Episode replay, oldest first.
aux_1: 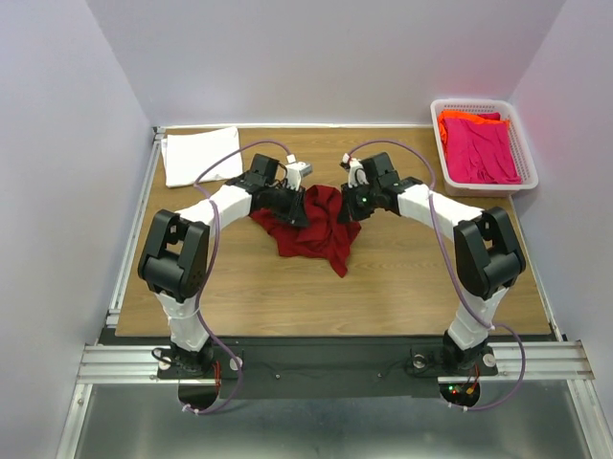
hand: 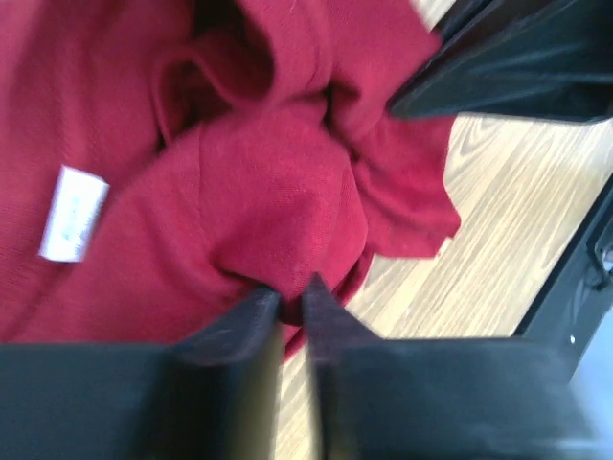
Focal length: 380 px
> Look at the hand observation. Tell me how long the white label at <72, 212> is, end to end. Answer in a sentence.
The physical length of the white label at <72, 212> comes to roughly 3.0 centimetres.
